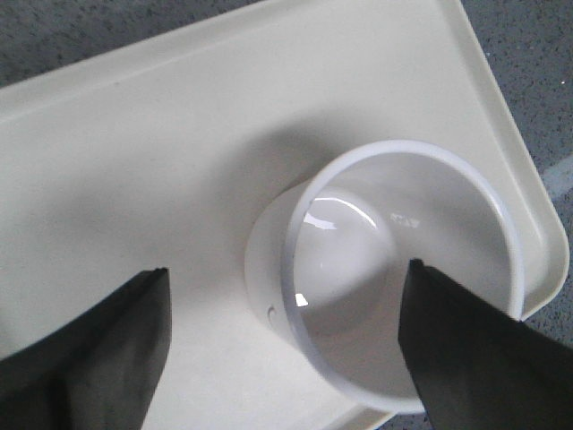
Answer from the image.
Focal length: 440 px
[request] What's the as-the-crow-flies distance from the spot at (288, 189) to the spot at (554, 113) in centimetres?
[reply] 19.5 centimetres
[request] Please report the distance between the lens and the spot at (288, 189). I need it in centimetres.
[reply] 23.4 centimetres
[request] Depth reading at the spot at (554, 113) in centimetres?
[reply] 29.6 centimetres
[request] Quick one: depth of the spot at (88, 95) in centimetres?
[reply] 20.9 centimetres
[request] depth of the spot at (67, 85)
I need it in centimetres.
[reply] 20.3 centimetres
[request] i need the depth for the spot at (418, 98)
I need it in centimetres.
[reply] 26.4 centimetres
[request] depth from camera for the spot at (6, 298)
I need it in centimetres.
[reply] 19.2 centimetres
